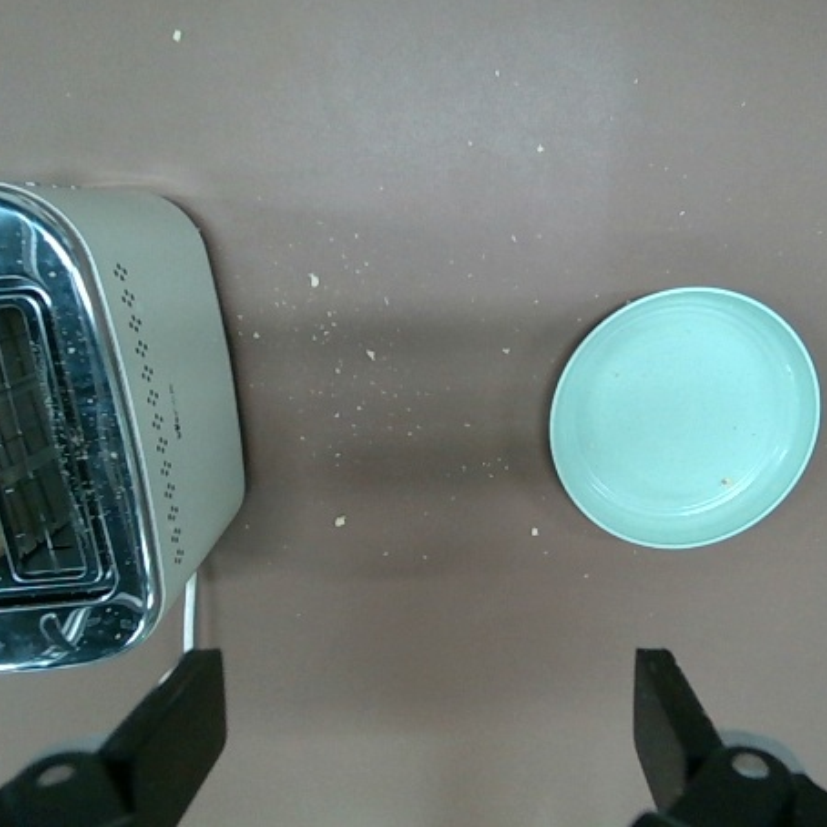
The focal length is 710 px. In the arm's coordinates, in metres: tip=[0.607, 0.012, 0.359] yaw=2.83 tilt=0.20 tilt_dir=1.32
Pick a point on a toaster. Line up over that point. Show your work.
Toaster: at (170, 363)
Where the gripper would land: (453, 341)
Offset right in the picture ~ -0.157 m
Offset up in the picture ~ 0.017 m (measured parallel to the ground, though from here the point appears below the landing spot)
Picture right, in the arm's axes = (cos(yaw), sin(yaw)) = (cos(2.83), sin(2.83)) = (-0.952, 0.307)
Picture up, in the arm's axes = (-sin(yaw), cos(yaw)) = (-0.307, -0.952)
Move = offset right * picture right + offset up * picture up = -0.157 * (-0.952, 0.307) + 0.017 * (-0.307, -0.952) = (0.144, -0.064) m
Goal = tip + move = (0.607, 0.012) + (0.144, -0.064) = (0.751, -0.052) m
Length of the move = sqrt(0.144**2 + (-0.064)**2) = 0.158 m
Lined up to begin with (within 0.02 m)? 0.158 >= 0.02, so no
